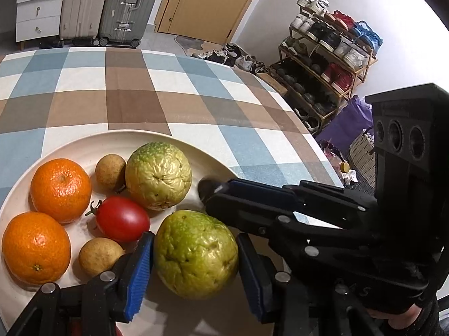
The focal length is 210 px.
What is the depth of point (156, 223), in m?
0.142
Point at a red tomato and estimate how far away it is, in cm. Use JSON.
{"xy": [122, 219], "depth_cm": 11.1}
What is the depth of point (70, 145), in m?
0.126
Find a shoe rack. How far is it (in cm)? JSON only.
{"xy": [331, 57], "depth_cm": 106.5}
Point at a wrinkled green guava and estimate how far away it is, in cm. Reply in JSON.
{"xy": [159, 175], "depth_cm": 11.6}
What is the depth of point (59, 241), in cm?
8.9
